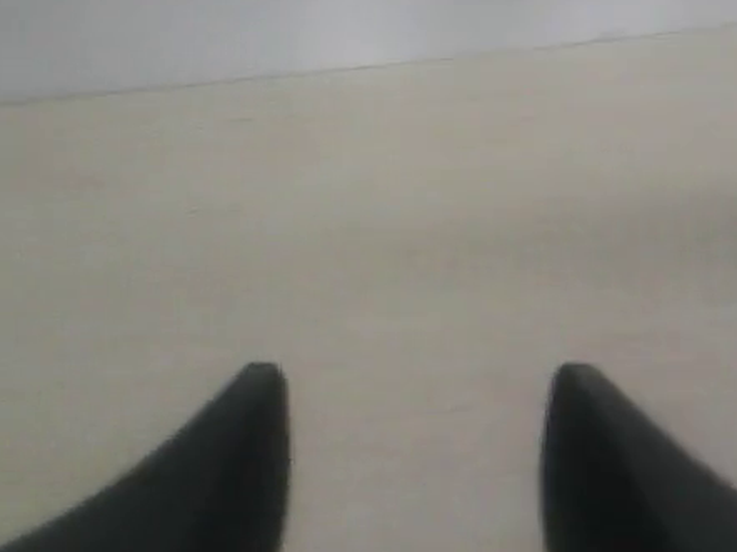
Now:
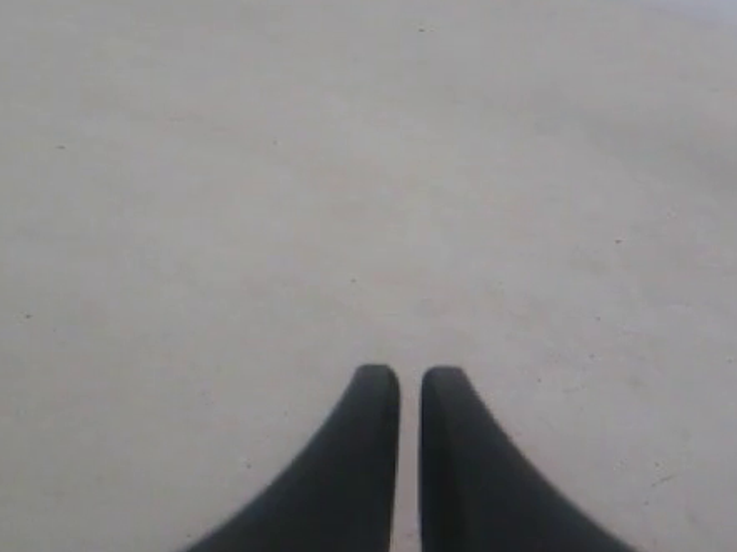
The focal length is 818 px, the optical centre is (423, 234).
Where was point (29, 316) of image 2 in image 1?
out of view
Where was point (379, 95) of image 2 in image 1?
[178, 341]
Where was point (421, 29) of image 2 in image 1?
[212, 221]
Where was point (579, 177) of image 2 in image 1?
[408, 353]
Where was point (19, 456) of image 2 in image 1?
out of view
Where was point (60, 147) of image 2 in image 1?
out of view
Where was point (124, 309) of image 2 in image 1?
out of view
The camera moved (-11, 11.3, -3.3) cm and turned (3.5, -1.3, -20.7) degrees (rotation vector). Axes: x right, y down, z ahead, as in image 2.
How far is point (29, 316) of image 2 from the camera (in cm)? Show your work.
In image 1: out of view, so can't triangulate
Estimated depth ≈ 29.8 cm
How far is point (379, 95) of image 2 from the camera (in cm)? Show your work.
In image 1: (178, 341)
Lens distortion: small
With the camera's turn undone = (178, 341) rotated by (-3.5, 1.3, 20.7) degrees = (165, 300)
Disparity in x = 165 - 379 = -214 px
Pixels from centre = 165 - 423 = -258 px
Depth = (focal length × move right - pixels from centre × move ahead) / disparity = (818 × (-11) - (-258) × (-3.3)) / (-214) = (-8998 - 851.4) / (-214) = -9849.4 / (-214) = 46.0 cm
